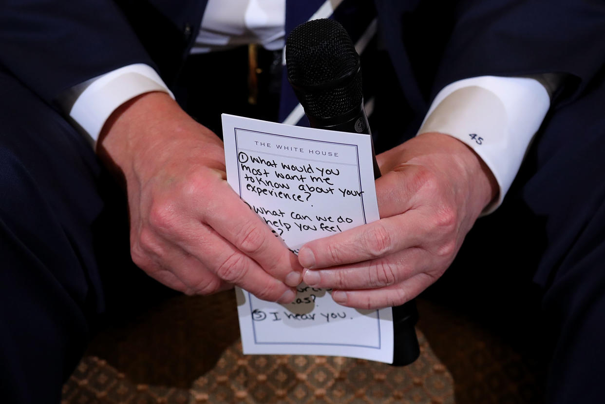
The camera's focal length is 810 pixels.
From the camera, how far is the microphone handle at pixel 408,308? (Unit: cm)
about 63.1 cm
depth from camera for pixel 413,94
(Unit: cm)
about 72.8 cm
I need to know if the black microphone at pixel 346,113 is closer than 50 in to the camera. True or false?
true
